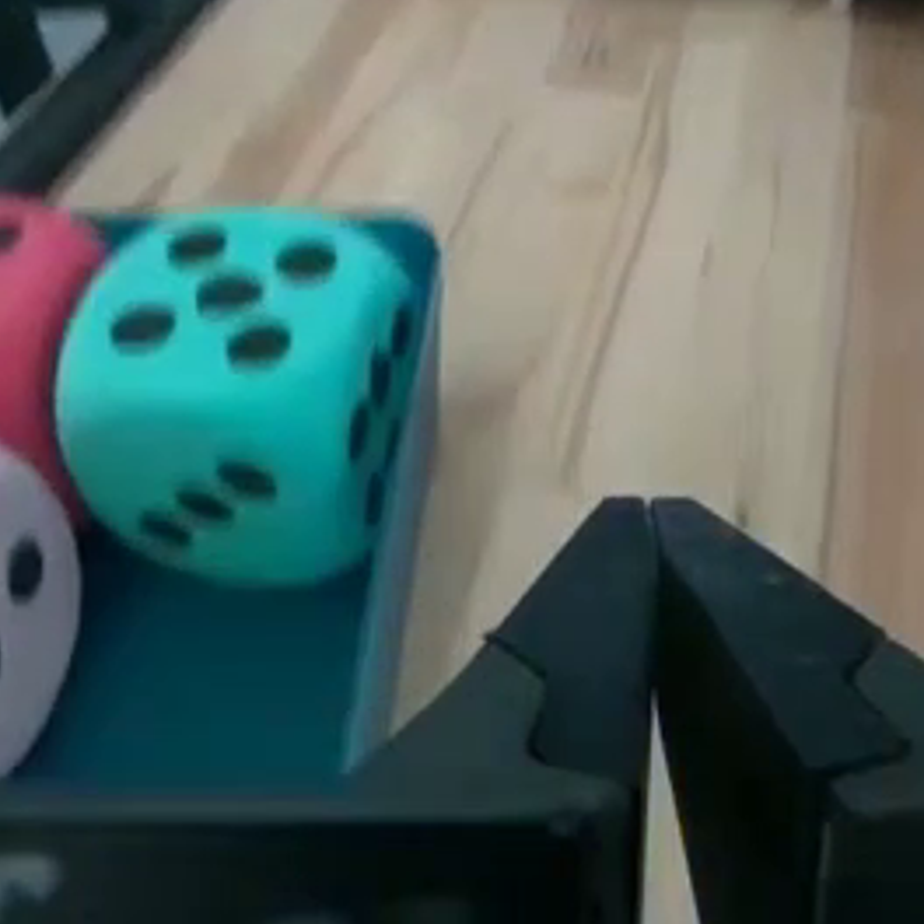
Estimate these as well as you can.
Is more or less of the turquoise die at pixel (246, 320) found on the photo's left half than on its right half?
more

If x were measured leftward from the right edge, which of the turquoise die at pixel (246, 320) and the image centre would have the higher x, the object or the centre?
the object

